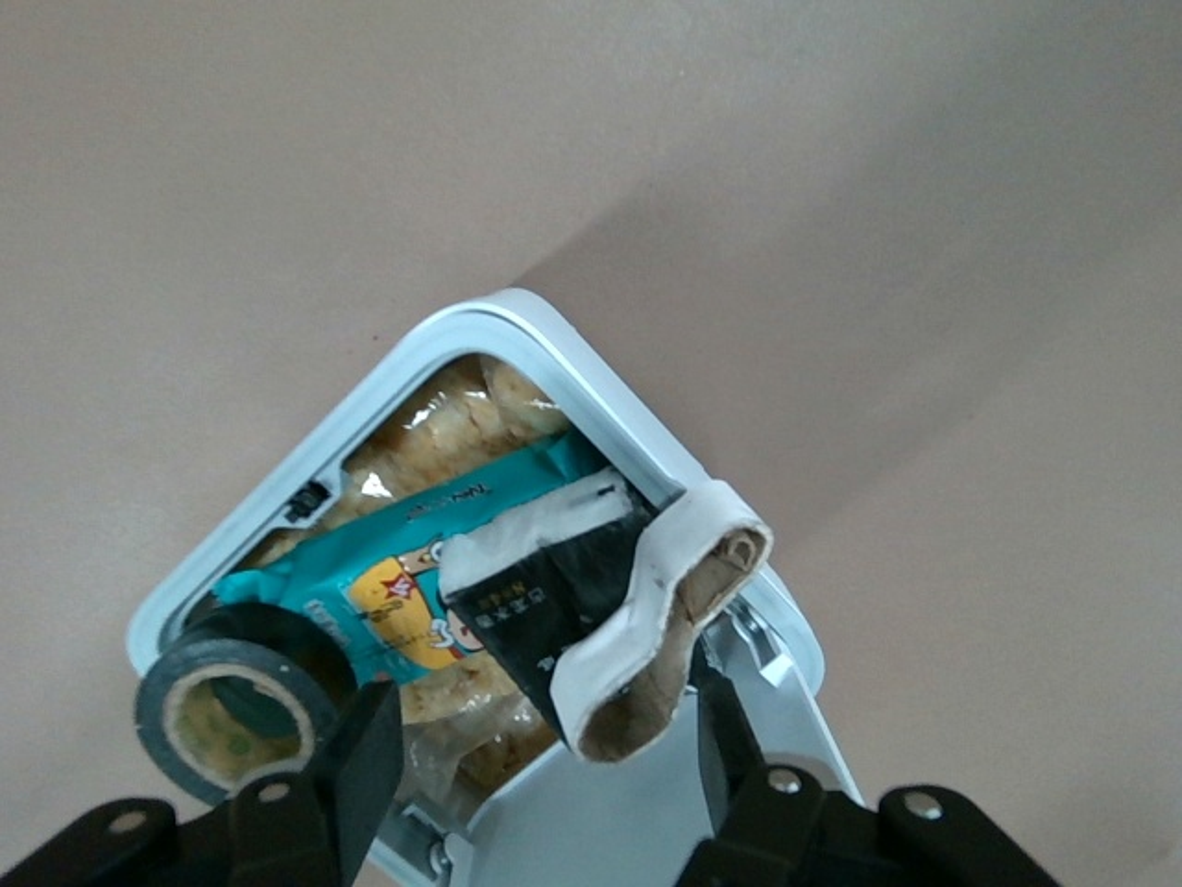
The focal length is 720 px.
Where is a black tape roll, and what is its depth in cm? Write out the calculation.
Position in the image: (244, 693)
Opposite edges: (176, 780), (305, 619)
Size in pixels = sqrt((305 - 176)**2 + (780 - 619)**2) = 206 px
Real size ~ 5.7 cm
Distance = focal length * real size / size in pixels = 720 * 5.7 / 206 = 19.9 cm
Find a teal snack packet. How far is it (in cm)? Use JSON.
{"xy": [362, 581], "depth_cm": 19.7}
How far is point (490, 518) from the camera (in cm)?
19.4
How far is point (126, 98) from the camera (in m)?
0.265
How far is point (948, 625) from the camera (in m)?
0.329
